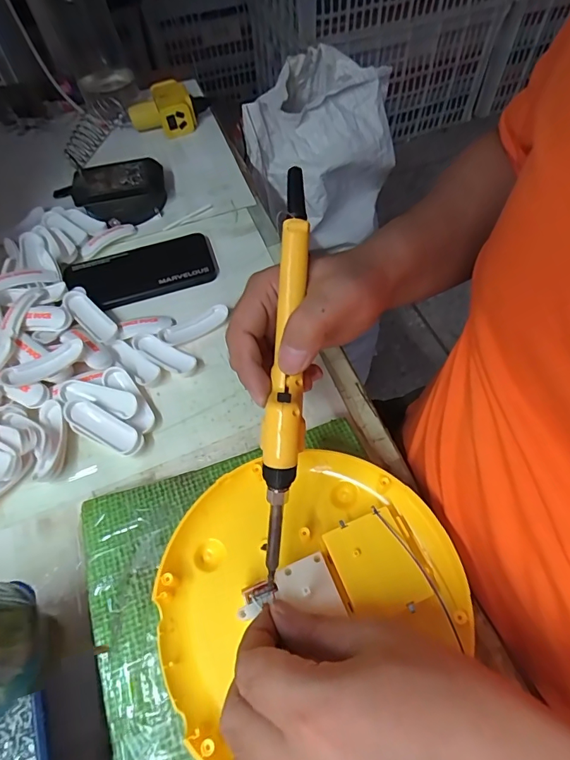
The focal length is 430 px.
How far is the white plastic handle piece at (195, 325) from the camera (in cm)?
41.7
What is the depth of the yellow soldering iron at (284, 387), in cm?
24.3
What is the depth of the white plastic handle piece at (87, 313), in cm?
41.6
